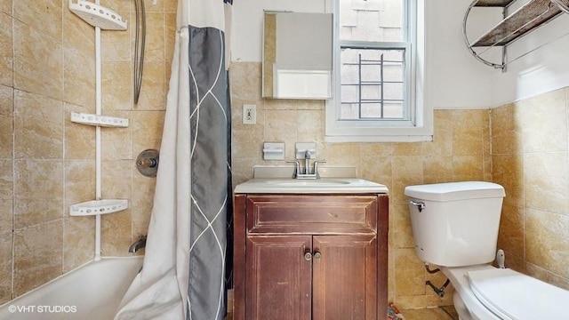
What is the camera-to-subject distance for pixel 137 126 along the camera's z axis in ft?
4.48

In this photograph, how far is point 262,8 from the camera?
1484mm

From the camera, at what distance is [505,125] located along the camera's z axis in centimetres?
145

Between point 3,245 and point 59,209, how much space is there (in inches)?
9.6

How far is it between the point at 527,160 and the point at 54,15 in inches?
94.8

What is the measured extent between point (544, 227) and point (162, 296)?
6.10 ft

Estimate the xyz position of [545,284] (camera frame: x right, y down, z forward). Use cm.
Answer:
(108, 52, 102)

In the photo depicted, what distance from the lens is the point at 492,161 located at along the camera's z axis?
154 cm

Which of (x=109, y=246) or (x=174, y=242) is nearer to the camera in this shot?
(x=174, y=242)

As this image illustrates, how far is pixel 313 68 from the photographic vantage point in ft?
4.83

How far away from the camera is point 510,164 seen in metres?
1.42

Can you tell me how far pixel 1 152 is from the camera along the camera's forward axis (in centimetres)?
86

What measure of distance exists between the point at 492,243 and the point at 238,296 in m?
1.29

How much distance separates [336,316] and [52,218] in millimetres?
1276

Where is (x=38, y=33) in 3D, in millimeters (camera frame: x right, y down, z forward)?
(-996, -513, 997)

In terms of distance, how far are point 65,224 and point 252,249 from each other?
89 cm

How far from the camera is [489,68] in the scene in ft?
5.10

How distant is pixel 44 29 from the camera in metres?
1.02

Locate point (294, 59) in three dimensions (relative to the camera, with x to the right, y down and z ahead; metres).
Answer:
(0.06, -0.60, 1.47)

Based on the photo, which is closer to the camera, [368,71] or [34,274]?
[34,274]
